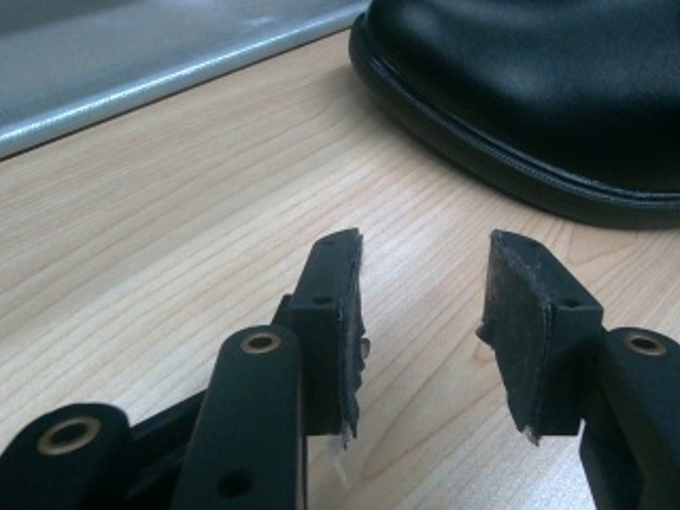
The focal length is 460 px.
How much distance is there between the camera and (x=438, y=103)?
18.3 cm

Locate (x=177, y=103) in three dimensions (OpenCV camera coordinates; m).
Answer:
(-0.075, -0.071, 0.221)

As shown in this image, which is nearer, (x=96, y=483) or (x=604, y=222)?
(x=96, y=483)

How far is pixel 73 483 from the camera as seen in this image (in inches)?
2.04

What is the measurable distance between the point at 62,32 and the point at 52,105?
0.06m

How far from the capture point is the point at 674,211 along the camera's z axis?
0.17 metres

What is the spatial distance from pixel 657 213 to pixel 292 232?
0.14 meters

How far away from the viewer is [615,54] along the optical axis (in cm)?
15.5

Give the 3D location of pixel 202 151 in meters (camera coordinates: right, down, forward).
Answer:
(-0.058, -0.044, 0.203)

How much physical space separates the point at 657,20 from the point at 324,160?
0.13m

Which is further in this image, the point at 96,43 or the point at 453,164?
the point at 96,43

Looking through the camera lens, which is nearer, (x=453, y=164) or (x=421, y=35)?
(x=421, y=35)

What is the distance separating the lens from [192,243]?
174mm

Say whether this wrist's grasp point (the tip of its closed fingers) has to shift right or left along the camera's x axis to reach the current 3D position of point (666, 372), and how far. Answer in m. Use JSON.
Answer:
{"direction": "right", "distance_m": 0.025}

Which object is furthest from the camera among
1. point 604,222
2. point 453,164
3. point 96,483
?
point 453,164

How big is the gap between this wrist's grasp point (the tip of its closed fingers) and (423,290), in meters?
0.05

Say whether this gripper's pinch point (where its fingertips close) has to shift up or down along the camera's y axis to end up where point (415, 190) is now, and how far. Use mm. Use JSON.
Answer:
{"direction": "up", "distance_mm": 35}

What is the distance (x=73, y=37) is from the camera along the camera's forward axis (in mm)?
243

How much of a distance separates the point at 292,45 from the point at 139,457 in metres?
0.23

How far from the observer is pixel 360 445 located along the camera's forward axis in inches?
5.23

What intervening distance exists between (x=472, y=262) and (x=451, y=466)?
7.4 centimetres

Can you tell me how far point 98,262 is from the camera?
6.64 inches

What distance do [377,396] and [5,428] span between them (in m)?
0.10

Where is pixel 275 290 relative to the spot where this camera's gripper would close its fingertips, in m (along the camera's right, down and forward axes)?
(-0.042, 0.005, 0.051)

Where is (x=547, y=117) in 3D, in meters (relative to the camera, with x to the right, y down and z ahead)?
(0.077, -0.051, 0.165)

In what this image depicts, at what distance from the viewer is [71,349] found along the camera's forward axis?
0.15 m

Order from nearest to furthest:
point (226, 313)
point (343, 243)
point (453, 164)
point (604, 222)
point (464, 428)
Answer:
point (343, 243), point (464, 428), point (226, 313), point (604, 222), point (453, 164)
